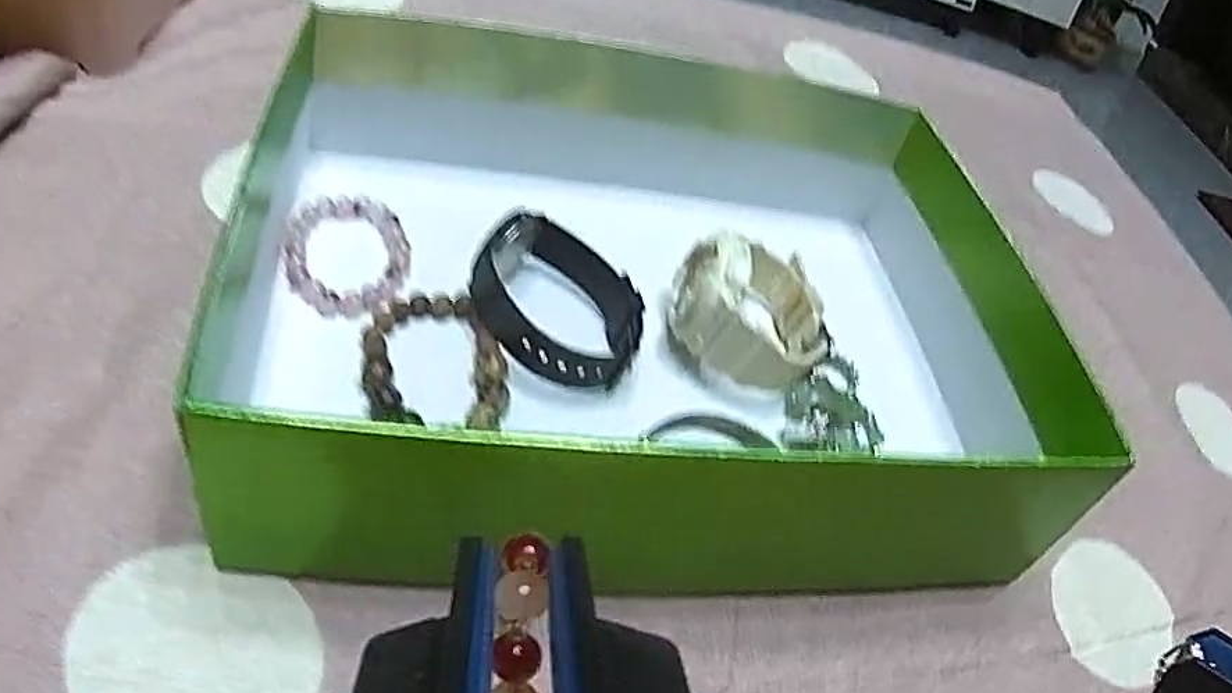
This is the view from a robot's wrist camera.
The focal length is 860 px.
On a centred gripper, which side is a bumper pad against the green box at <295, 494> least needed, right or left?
right
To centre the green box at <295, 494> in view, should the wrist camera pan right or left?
left
